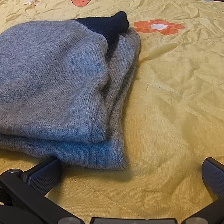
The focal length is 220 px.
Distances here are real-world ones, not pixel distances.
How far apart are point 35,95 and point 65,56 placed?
2.13 inches

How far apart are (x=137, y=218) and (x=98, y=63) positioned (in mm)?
135

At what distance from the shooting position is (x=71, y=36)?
0.769 ft

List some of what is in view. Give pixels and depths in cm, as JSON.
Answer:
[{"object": "garment", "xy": [34, 86], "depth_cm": 18.8}]

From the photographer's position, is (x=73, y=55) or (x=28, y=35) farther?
(x=28, y=35)

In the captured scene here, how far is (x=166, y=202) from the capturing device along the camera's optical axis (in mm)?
123

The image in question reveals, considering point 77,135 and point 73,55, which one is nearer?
point 77,135

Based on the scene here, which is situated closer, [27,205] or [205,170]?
[27,205]

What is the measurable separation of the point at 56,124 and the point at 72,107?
0.018 metres

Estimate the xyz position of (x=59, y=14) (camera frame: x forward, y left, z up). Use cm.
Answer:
(47.8, 13.1, 23.3)

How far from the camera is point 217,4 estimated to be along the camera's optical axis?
0.578 metres

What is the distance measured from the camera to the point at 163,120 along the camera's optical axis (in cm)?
17.9

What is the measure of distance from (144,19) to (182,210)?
0.392 meters

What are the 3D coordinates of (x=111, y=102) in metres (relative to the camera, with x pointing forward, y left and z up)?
(0.167, 0.001, 0.007)

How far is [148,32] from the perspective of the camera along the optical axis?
1.162 ft

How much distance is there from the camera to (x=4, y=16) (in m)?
0.497

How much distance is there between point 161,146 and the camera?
0.157 metres

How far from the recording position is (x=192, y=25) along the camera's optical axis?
0.389 m
